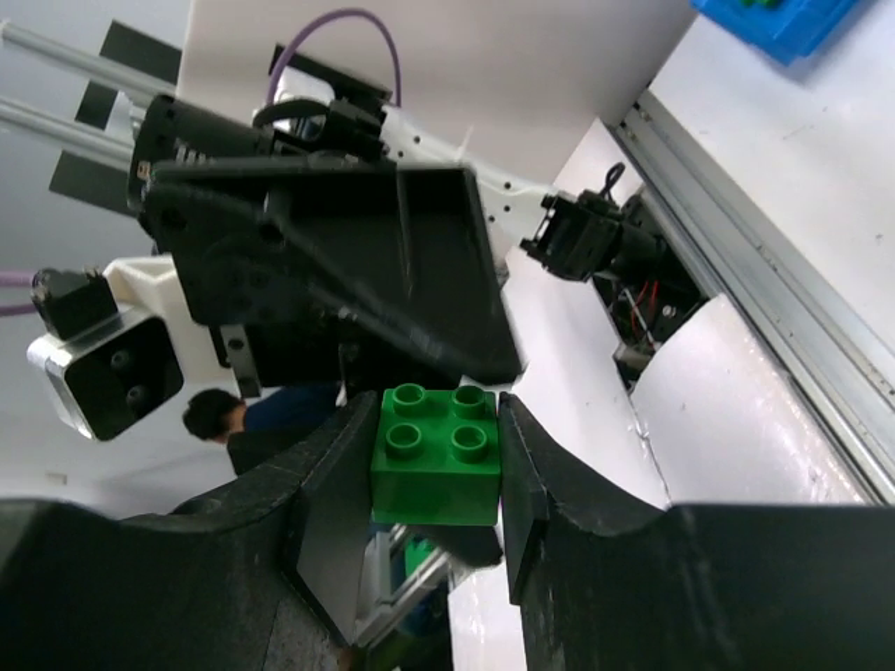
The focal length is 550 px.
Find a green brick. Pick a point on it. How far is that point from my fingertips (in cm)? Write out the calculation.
Where the fingertips would meet: pixel (438, 402), depth ~ 14.9 cm
Green brick: pixel (437, 457), depth ~ 12.8 cm
Ahead = object depth - fingertip depth = 12.8 - 14.9 = -2.1 cm
Right of the fingertips ~ 0.1 cm
Down from the fingertips ~ 1.0 cm
Total distance = sqrt(ahead**2 + right**2 + down**2) = sqrt((-2.1)**2 + 0.1**2 + 1.0**2) = 2.3 cm
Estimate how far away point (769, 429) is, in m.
0.422
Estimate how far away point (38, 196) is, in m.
2.296
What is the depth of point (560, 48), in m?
0.712
